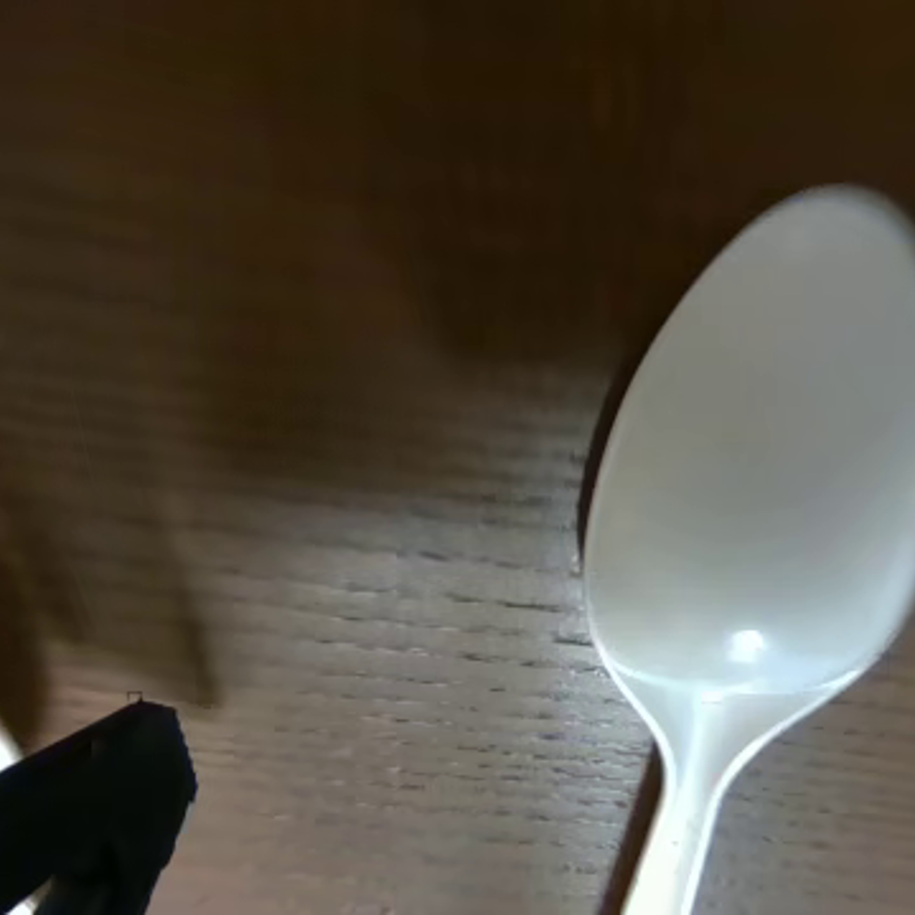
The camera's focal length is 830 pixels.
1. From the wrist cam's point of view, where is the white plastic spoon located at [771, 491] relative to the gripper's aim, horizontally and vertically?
right: 0.022 m, up: 0.032 m
